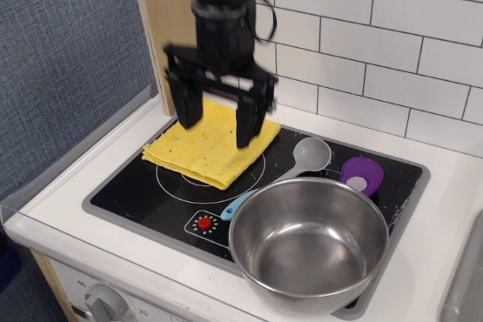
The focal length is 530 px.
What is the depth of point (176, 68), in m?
0.43
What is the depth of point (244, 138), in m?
0.43
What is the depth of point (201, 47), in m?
0.40
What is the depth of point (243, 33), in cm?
40.6
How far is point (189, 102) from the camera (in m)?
0.45
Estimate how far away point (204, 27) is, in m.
0.39
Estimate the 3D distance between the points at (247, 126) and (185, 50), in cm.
8.2
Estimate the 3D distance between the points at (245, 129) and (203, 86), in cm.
5.1
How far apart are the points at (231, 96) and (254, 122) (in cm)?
3.0
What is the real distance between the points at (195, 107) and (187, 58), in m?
0.05
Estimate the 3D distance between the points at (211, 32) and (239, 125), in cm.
7.4
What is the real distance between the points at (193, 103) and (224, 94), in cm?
4.2
